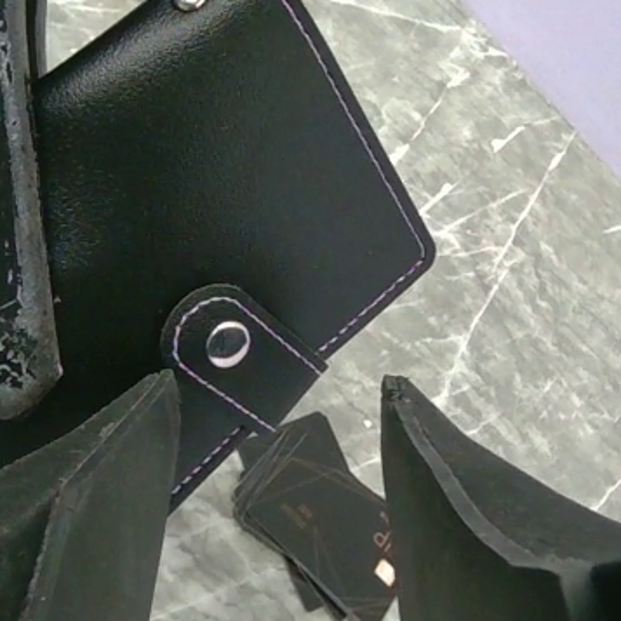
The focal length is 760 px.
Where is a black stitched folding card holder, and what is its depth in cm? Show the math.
Position in the image: (237, 233)
Edge pixels: (38, 145), (277, 422)
Size in the image = √((277 − 38)² + (422 − 145)²) = 366 px
Physical size ≈ 7.2 cm
Distance from the camera = focal length × physical size ÷ size in the image = 760 × 7.2 ÷ 366 = 15.0 cm
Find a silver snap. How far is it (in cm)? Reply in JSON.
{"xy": [227, 347], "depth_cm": 15.0}
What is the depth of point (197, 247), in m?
0.147
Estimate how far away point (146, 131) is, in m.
0.138
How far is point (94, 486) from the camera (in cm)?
9.2
